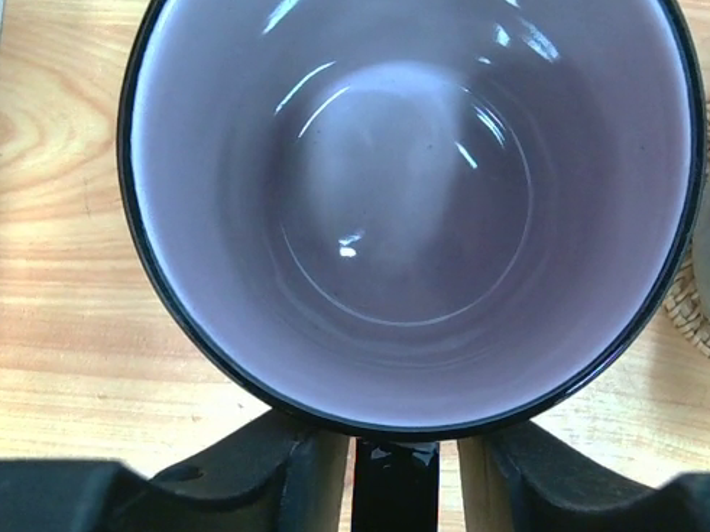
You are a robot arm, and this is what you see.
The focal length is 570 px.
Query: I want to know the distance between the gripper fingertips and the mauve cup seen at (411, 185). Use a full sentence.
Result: The mauve cup sits 0.049 m from the gripper's fingertips.
